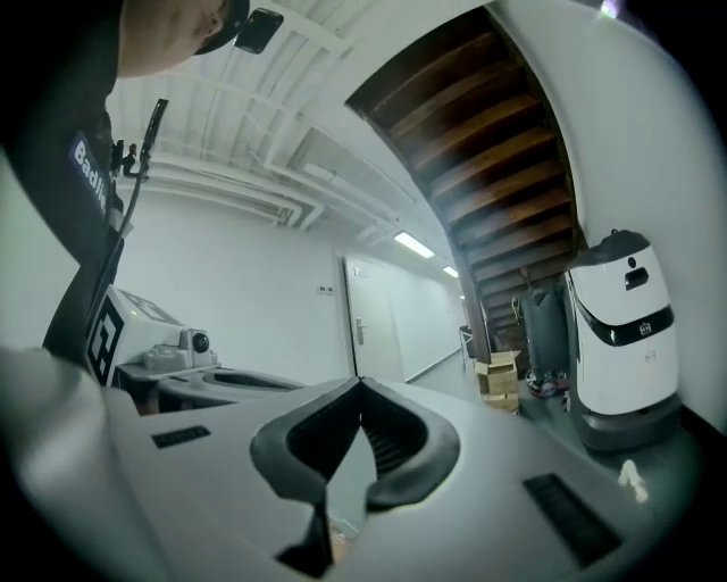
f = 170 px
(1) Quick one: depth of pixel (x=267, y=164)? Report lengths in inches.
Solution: 42.4 in
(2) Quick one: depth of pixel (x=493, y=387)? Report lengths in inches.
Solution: 44.3 in
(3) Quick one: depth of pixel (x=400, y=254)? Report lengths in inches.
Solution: 135.3 in
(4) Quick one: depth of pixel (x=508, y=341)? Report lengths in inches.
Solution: 87.2 in
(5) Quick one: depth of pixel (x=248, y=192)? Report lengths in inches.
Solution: 49.3 in
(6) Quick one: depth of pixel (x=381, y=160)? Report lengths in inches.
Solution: 52.3 in
